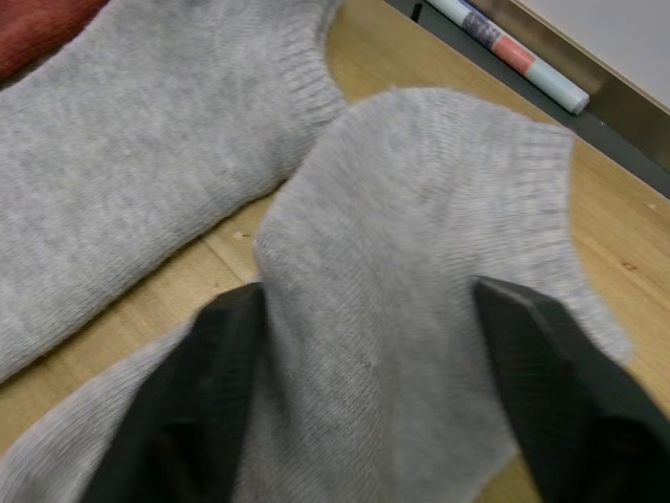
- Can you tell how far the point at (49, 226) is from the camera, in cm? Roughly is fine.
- ~12 centimetres
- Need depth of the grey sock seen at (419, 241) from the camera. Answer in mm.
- ~107 millimetres
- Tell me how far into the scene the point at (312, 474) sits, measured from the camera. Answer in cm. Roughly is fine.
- ~8 centimetres
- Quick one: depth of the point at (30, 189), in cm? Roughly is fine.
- ~12 centimetres
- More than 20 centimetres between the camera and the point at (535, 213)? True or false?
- false
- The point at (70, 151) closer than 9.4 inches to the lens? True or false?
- true
